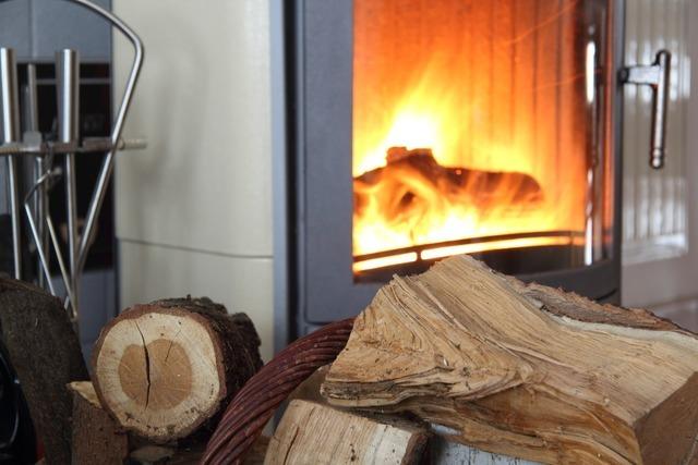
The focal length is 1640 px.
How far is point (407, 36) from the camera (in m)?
1.779
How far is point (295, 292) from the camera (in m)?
1.759
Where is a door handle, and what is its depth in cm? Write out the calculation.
Location: (659, 99)
Endpoints: (657, 52), (660, 167)
Span in the image = sqrt((660 - 657)^2 + (167 - 52)^2) = 115 px
True span ≈ 14.1 cm
Depth = focal length * true span / span in the image = 1640 * 14.1 / 115 = 201.1 cm
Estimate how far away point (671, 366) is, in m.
1.392
